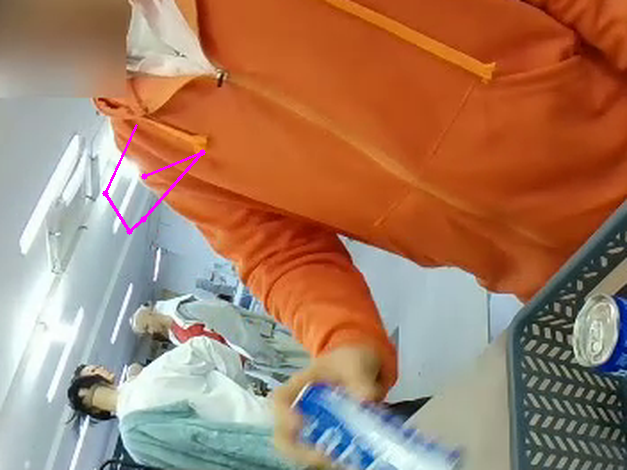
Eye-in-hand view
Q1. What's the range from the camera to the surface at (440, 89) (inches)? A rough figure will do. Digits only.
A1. 23

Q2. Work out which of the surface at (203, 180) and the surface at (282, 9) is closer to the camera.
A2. surface at (282, 9)

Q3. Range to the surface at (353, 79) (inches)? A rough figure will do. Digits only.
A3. 23

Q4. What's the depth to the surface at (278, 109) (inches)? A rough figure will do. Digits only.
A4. 24

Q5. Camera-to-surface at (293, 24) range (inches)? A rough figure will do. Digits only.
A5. 22

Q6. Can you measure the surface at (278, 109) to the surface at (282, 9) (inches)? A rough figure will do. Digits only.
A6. 4

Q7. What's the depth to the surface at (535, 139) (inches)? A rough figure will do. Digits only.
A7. 23

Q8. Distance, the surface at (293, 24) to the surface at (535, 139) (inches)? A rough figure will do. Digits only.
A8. 10

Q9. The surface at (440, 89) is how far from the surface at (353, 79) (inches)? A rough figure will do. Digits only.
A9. 3

